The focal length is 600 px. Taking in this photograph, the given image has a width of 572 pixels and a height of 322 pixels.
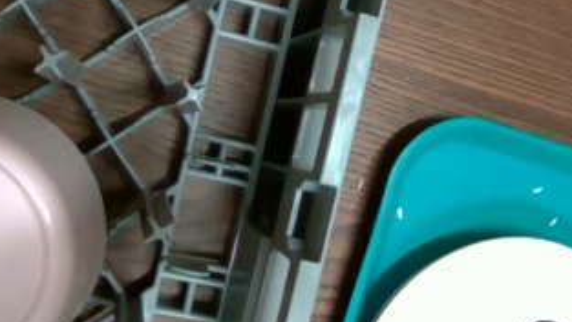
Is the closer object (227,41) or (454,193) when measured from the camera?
(227,41)

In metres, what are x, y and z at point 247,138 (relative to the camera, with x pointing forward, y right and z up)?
(0.306, -0.020, 0.012)

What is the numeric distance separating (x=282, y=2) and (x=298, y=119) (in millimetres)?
73

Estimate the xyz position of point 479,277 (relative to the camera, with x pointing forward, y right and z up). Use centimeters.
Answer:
(34.4, 10.7, -6.4)

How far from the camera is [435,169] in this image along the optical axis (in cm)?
34.6

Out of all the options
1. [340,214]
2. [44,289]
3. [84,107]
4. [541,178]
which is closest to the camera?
[44,289]

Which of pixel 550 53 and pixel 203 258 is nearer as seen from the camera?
pixel 203 258

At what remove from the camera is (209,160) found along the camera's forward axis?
0.298 m

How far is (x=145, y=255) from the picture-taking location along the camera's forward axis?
299mm

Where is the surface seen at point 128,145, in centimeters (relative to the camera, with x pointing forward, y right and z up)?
(29.4, -7.9, 0.8)

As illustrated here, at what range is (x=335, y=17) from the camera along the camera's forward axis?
24.8 cm

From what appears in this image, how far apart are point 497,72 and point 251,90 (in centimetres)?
15.2

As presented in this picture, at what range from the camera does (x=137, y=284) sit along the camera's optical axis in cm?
29.7

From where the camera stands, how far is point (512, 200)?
361mm

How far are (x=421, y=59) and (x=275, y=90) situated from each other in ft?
0.311

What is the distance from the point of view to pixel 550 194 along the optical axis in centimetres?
36.7

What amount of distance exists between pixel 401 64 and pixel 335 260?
0.380ft

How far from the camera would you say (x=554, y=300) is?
1.180 feet

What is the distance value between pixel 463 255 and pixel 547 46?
137 millimetres

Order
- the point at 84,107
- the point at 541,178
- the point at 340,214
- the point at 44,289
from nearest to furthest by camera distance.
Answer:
the point at 44,289
the point at 84,107
the point at 340,214
the point at 541,178

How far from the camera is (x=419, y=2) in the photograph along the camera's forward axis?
0.341 m

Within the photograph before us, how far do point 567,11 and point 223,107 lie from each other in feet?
0.719

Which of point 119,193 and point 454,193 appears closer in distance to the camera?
point 119,193
